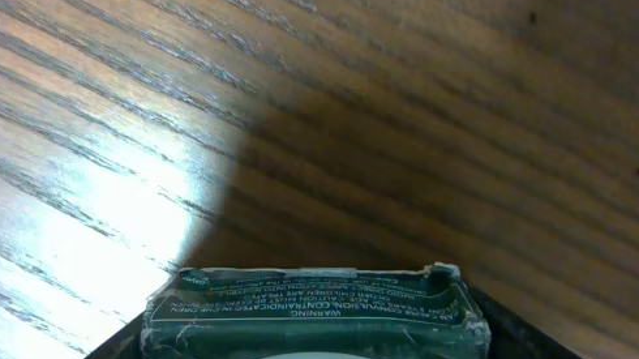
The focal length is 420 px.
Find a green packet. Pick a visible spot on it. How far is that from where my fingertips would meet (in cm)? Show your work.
Where the fingertips would meet: pixel (302, 335), depth ~ 9.5 cm
Green packet: pixel (335, 342), depth ~ 7.3 cm
Forward = object depth - fingertip depth = 7.3 - 9.5 = -2.2 cm
Right of the fingertips ~ 0.6 cm
Down from the fingertips ~ -0.7 cm
Distance = sqrt(forward**2 + right**2 + down**2) = sqrt((-2.2)**2 + 0.6**2 + (-0.7)**2) = 2.4 cm
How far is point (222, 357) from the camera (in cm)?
7.3
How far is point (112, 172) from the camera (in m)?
0.090
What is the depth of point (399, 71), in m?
0.083
